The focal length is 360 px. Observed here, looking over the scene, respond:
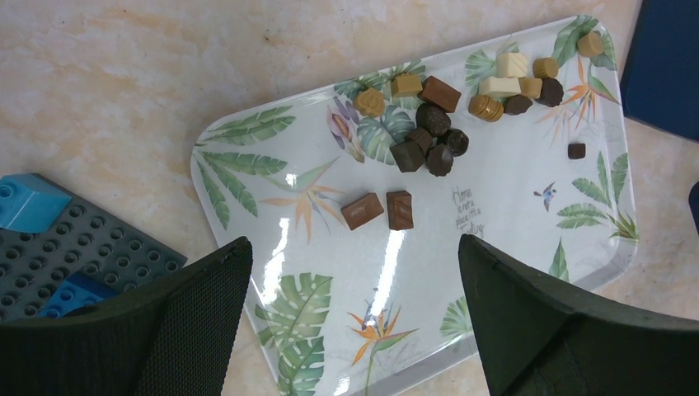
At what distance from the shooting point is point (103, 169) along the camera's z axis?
27.7 cm

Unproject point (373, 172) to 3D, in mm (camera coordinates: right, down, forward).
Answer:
(17, -24, 335)

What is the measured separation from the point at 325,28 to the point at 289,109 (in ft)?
0.259

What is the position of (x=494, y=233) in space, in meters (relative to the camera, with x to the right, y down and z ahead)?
(0.150, 0.038, 0.382)

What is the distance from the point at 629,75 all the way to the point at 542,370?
0.462 metres

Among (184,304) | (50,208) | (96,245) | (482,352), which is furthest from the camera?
(96,245)

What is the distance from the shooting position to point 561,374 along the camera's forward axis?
0.075 metres

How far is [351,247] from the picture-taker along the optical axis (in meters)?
0.339

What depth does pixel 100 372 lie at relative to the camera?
61 millimetres

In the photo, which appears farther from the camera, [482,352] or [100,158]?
[100,158]

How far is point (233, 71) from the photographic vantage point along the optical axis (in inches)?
11.62

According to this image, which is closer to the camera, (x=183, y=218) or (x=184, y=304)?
(x=184, y=304)

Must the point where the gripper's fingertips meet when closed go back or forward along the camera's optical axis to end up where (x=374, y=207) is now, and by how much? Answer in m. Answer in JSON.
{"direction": "forward", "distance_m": 0.172}

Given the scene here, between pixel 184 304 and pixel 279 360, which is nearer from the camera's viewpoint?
pixel 184 304

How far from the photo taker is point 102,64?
269 millimetres

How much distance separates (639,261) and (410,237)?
33.9 centimetres

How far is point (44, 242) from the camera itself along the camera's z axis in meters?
0.264

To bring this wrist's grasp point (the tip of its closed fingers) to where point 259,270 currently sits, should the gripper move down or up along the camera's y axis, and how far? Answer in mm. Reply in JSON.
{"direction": "down", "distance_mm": 45}

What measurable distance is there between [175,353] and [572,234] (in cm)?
44.5

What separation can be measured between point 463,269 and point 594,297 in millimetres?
62

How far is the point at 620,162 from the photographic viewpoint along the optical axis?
1.350 ft

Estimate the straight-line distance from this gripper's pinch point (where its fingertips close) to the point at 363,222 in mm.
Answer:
172

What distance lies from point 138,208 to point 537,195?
393 millimetres

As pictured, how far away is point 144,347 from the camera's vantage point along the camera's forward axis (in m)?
0.073

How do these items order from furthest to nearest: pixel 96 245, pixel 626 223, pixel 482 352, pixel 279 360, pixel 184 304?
pixel 626 223
pixel 279 360
pixel 96 245
pixel 482 352
pixel 184 304

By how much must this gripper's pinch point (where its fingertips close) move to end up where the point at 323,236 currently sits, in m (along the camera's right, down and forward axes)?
(-0.029, 0.016, 0.181)

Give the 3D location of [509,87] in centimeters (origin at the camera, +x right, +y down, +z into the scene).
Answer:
(14.9, -10.7, 34.3)
